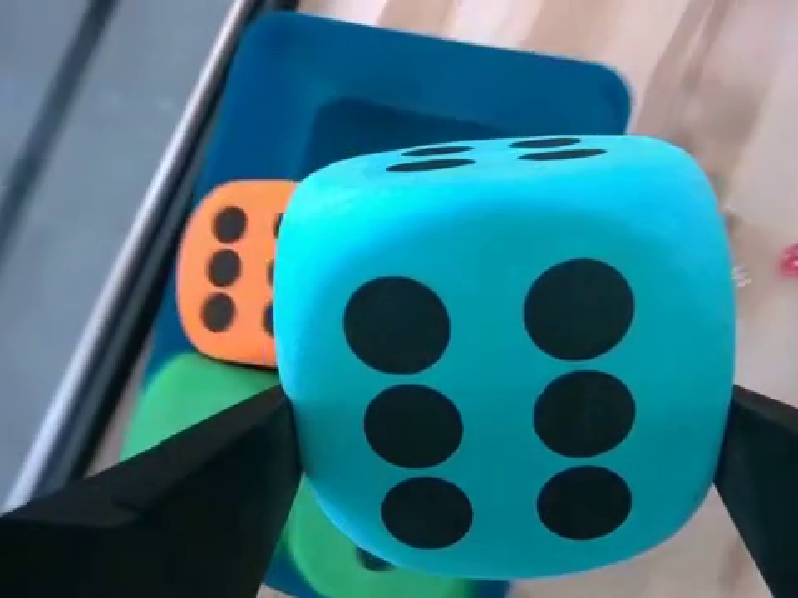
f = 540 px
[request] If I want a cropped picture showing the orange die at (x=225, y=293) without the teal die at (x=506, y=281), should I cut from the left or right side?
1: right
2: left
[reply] 1: right
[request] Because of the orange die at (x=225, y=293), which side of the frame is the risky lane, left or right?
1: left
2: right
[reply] 1: left
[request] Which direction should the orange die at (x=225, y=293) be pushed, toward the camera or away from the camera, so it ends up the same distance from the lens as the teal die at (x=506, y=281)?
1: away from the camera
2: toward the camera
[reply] 2: toward the camera
